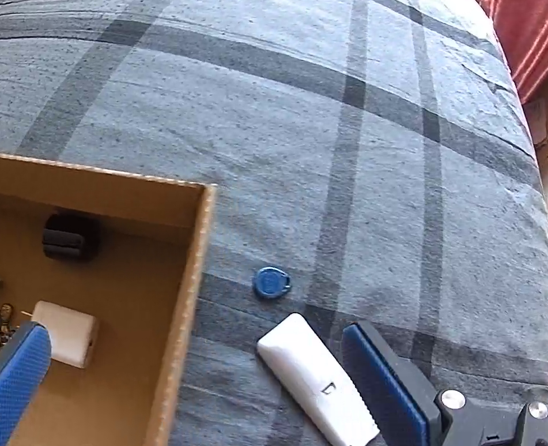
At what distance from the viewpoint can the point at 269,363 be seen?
0.275 metres

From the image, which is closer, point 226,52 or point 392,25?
point 226,52

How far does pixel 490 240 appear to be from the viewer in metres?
0.382

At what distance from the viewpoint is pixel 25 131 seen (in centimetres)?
30.7

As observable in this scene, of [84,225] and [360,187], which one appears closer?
[84,225]

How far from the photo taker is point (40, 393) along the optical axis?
0.217 m

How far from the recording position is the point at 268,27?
0.449 meters

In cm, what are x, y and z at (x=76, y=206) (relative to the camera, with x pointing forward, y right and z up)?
(21.8, -13.5, 1.1)

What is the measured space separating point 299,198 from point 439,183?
7.39 inches

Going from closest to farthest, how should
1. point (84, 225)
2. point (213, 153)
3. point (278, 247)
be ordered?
point (84, 225)
point (278, 247)
point (213, 153)

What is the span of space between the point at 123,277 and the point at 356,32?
483 mm

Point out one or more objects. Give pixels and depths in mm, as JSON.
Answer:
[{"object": "white remote", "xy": [314, 385], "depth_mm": 266}, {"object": "open cardboard box", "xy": [193, 284], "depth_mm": 174}, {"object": "blue key fob", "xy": [271, 284], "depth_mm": 301}, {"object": "large white charger", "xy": [70, 336], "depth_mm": 221}]

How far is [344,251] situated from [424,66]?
0.366m

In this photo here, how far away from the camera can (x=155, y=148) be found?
329 millimetres

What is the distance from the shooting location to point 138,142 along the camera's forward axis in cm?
32.7

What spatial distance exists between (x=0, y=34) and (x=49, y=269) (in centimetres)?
40.9

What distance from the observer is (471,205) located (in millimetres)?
398

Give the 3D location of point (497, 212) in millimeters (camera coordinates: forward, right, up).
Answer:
(403, 301, 13)
